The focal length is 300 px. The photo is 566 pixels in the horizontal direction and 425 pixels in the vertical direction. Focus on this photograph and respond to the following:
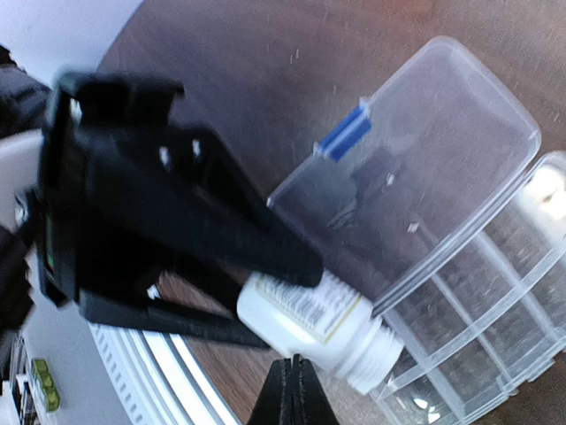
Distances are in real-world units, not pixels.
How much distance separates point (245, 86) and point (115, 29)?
399 millimetres

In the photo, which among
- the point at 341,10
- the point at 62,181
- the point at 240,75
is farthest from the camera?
the point at 240,75

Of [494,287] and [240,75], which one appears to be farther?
[240,75]

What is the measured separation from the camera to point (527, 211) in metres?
0.099

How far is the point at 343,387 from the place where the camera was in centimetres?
13.0

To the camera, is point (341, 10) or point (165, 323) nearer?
point (165, 323)

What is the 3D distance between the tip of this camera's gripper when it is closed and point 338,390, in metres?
0.058

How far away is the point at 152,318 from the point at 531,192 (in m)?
0.159

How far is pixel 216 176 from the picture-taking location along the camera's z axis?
0.113 m

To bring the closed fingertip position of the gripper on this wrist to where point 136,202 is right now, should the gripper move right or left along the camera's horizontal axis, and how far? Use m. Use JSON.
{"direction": "left", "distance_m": 0.043}

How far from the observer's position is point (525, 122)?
10.7 cm

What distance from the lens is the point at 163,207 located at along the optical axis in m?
0.077

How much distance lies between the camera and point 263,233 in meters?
0.093

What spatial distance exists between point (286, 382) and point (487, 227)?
0.336ft

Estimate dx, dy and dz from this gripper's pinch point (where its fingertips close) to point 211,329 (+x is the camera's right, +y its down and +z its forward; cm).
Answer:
(-2.9, -1.1, 1.0)

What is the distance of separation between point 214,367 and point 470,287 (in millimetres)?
156

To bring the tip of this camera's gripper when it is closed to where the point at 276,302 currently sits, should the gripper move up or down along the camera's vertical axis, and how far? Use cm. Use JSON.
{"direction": "up", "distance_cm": 2.5}

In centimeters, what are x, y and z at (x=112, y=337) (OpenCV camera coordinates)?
(-16.2, 11.9, 23.0)

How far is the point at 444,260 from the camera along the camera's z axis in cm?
11.7

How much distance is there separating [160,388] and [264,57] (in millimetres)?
261

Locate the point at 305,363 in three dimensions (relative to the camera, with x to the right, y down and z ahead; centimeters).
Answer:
(0.6, 4.7, 8.5)

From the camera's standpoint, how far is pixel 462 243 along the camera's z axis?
113mm

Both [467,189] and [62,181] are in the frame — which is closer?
[62,181]

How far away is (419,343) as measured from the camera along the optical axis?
0.116 meters

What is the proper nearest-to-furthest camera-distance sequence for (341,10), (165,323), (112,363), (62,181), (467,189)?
(62,181) → (165,323) → (467,189) → (341,10) → (112,363)

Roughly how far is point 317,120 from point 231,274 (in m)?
0.096

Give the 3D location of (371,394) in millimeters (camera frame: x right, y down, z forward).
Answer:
(41, 89, 123)
